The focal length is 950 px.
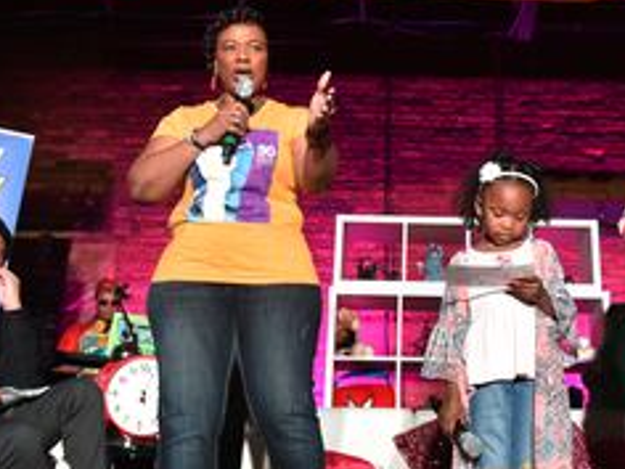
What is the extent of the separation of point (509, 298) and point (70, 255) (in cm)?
525

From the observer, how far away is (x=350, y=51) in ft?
24.4

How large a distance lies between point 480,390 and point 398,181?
4.75 m

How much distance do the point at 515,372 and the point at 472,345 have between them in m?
0.14

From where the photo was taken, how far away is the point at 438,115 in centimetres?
734

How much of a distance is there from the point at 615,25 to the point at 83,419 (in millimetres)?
5596

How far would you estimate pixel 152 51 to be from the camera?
765cm

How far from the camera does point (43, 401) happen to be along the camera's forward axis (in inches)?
121

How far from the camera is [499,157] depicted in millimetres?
2711

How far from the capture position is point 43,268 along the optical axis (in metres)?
7.22

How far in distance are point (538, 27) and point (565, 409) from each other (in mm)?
4897

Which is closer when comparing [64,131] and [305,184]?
[305,184]

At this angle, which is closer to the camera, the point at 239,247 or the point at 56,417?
the point at 239,247

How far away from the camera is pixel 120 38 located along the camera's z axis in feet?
24.9

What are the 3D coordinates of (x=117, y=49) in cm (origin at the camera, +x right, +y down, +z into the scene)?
(-151, -147, 768)

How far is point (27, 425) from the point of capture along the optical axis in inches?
116

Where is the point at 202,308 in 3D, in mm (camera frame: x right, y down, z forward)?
(-253, 174, 2310)

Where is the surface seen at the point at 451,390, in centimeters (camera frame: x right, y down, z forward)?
(38, 42, 258)

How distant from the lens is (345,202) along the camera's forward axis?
283 inches

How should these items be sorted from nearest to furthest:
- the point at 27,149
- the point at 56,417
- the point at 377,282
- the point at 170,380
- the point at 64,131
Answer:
1. the point at 170,380
2. the point at 56,417
3. the point at 27,149
4. the point at 377,282
5. the point at 64,131

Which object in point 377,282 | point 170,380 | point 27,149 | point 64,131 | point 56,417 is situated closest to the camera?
point 170,380

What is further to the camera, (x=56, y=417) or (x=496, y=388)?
(x=56, y=417)

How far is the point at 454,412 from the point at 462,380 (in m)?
0.09
